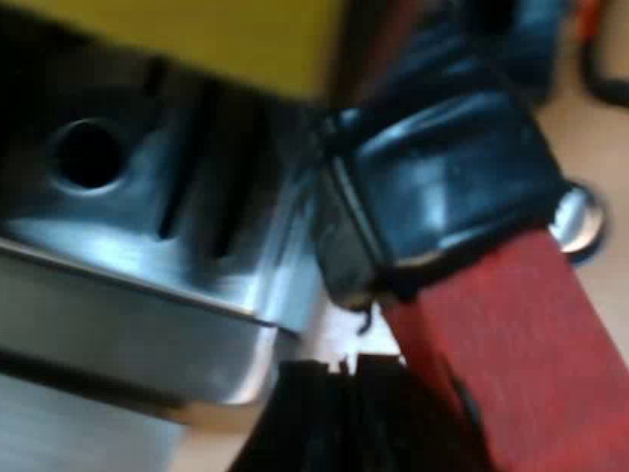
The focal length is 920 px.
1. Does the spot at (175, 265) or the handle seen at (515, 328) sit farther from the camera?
The spot at (175, 265) is further.
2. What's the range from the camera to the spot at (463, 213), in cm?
Looks like 12.8 centimetres.
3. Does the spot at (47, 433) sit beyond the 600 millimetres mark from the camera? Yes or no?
no
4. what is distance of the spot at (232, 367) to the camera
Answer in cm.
It's about 23.8 centimetres away.
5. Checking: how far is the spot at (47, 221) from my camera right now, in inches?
The depth is 9.3 inches.
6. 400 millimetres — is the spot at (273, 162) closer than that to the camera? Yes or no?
yes
